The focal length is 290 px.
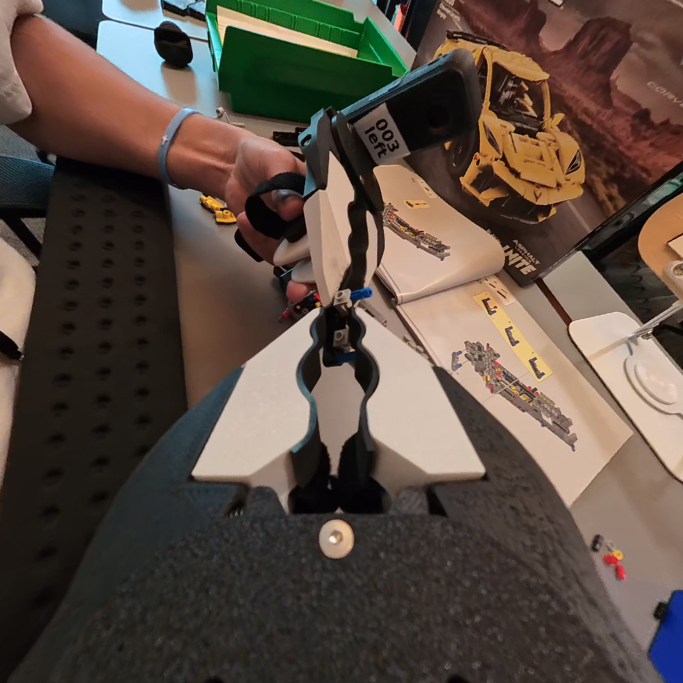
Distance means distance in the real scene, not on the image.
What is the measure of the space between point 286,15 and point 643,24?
0.533 metres

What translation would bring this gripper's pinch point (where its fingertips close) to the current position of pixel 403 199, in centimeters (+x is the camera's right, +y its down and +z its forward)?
(10.1, -21.5, 31.0)

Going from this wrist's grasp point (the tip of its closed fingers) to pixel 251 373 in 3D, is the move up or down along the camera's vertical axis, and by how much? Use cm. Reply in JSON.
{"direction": "down", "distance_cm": 2.5}

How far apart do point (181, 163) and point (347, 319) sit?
242 mm

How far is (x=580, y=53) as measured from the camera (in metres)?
0.307

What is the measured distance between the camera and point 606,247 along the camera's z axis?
1.356 m

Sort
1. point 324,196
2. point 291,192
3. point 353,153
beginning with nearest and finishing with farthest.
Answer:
point 324,196, point 291,192, point 353,153

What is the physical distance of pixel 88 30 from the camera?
825 millimetres

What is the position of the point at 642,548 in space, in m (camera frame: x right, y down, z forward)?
(0.292, 0.201, 0.278)

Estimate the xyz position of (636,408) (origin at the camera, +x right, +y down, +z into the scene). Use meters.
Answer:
(0.378, 0.086, 0.367)

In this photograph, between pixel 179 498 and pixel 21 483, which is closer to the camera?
pixel 179 498

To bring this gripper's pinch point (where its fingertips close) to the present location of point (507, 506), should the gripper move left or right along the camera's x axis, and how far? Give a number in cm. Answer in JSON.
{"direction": "right", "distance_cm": 3.4}

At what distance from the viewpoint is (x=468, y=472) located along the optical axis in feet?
0.210

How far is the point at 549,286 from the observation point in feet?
1.499

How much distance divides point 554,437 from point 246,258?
394 mm

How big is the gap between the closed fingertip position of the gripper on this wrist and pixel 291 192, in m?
0.084

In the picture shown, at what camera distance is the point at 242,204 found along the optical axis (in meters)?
0.243

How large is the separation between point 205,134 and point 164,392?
0.222 metres

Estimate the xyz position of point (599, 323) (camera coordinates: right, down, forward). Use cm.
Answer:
(39.3, -2.7, 43.7)

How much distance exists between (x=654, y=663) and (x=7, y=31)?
0.704m

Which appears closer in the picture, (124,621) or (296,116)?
(124,621)

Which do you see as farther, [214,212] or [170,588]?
[214,212]

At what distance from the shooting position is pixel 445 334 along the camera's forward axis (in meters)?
0.342

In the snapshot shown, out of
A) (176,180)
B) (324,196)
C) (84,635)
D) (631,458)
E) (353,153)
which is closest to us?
(84,635)

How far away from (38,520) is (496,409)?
0.373 m

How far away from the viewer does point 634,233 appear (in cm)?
124.6

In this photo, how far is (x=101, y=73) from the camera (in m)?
0.255
